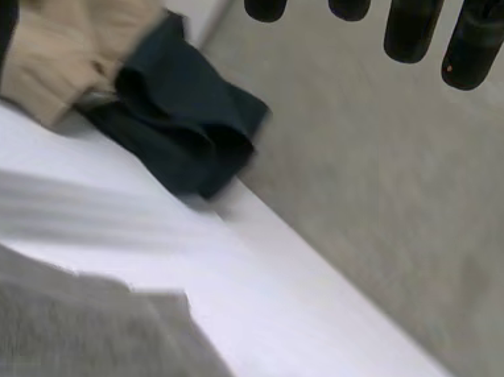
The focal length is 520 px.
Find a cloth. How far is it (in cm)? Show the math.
Position in the image: (186, 121)
Endpoints: (127, 62), (245, 164)
Size in pixels = sqrt((245 - 127)^2 + (164 - 62)^2) = 156 px
True size: about 17.0 cm
Depth = focal length * true size / size in pixels = 520 * 17.0 / 156 = 56.7 cm
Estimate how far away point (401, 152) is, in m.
0.671
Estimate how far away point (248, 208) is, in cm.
70.7
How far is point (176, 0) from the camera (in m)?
0.883
